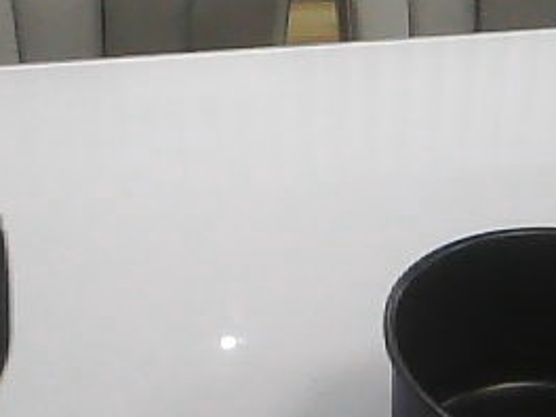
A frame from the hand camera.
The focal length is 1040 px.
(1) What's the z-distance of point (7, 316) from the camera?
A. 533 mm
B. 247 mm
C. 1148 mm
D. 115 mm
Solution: D
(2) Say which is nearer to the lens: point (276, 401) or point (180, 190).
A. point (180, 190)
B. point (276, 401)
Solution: B
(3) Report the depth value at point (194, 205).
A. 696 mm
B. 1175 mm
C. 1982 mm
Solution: A
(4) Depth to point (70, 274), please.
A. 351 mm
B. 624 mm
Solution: B
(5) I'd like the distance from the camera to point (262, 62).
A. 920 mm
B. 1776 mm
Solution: A
